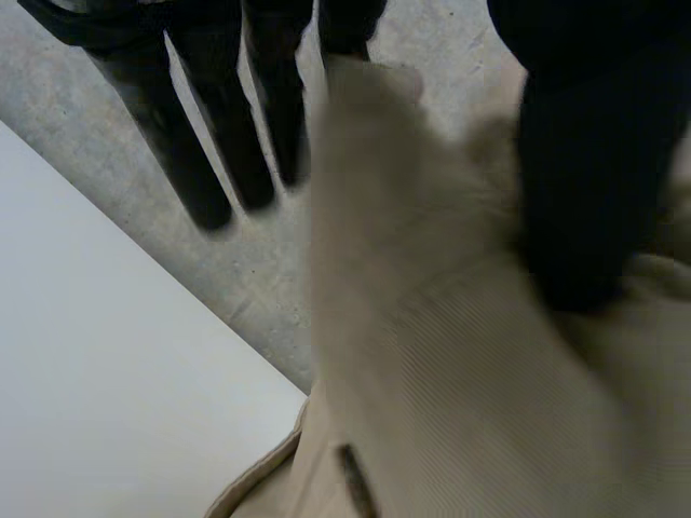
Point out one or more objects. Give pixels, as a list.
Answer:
- beige garment (431, 377)

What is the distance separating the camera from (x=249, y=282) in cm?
47.1

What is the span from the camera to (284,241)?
18.39 inches

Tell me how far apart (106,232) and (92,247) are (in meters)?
0.025

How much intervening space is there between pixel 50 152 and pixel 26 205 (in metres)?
0.076

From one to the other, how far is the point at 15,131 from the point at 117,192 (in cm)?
12.6

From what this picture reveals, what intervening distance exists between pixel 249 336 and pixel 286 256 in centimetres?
9.9

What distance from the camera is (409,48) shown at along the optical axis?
0.451 meters

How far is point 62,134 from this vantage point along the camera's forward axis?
0.458 metres

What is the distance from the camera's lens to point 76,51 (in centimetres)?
45.1

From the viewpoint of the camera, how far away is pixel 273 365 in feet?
1.560

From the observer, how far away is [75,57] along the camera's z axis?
451mm

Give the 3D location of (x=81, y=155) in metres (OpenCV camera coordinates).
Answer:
(-0.290, -0.117, 0.459)

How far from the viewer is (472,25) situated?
44.9 centimetres

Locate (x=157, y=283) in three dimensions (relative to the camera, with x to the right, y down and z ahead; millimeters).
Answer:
(-198, 22, 442)

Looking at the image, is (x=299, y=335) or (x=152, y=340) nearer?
(x=152, y=340)

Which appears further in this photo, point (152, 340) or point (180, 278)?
point (180, 278)
